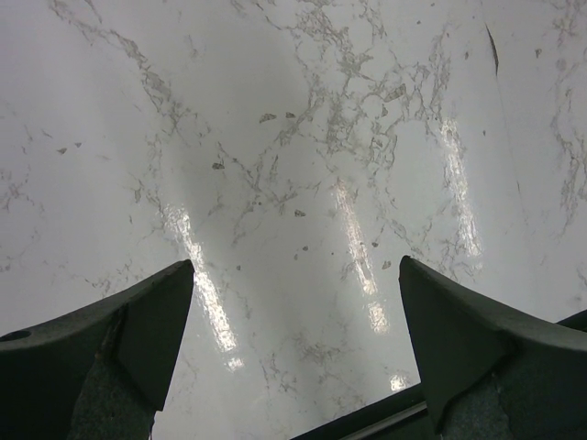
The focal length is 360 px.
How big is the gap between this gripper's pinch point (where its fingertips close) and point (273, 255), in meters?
0.190

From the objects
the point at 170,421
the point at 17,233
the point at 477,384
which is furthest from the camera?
the point at 170,421

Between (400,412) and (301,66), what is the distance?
1.230ft

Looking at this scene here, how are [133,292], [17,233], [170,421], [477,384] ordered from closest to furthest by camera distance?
[477,384] < [133,292] < [17,233] < [170,421]

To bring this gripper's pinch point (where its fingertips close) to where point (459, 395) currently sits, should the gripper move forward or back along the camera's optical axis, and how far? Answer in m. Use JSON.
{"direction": "back", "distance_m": 0.055}

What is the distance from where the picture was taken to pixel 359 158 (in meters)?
0.344

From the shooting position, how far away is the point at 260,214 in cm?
33.1

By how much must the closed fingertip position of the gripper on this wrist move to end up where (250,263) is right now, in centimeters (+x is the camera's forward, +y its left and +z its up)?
(18.5, 4.3, -2.0)

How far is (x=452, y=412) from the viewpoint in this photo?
0.099 meters

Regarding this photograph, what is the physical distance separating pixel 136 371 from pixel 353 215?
10.79 inches

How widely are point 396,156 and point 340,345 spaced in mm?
196

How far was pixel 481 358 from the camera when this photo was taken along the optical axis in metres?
0.083

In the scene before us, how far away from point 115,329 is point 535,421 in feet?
0.302

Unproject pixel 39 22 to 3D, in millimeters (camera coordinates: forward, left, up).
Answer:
(279, 203, 156)

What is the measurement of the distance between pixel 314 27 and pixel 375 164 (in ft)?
0.450

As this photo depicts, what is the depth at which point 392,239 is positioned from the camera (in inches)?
14.20

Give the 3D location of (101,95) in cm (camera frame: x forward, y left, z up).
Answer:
(29.3, 16.3, 10.3)

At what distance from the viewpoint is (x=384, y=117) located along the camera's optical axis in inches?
13.59

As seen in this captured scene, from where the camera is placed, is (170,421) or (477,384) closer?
(477,384)

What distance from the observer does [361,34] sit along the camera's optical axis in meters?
0.332

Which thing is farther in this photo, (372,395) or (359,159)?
(372,395)

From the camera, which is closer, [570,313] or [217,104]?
[217,104]

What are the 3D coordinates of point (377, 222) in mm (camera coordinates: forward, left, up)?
(355, -77, -1)

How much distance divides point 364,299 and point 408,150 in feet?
0.505

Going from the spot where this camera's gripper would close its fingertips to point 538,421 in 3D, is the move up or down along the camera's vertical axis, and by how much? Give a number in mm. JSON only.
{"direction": "down", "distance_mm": 19}

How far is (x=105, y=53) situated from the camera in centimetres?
29.0

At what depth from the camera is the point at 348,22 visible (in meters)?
0.328
